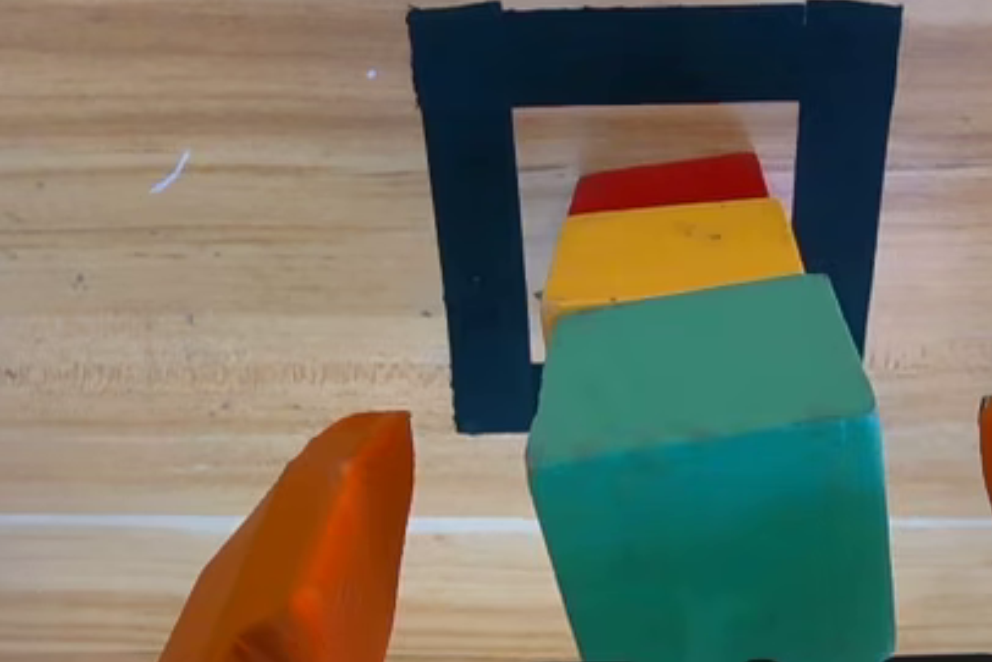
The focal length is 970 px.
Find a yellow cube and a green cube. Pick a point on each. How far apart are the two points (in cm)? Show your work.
Yellow cube: pixel (636, 255), depth ≈ 15.9 cm
Green cube: pixel (702, 450), depth ≈ 10.8 cm
Offset across the image ≈ 3.0 cm
Depth offset = 15.9 - 10.8 = 5.1 cm
Straight-line distance = √(offset across the image² + depth offset²) = √(3.0² + 5.1²) = 5.9 cm
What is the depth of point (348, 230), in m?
0.223
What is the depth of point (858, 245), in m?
0.222
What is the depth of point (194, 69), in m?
0.206
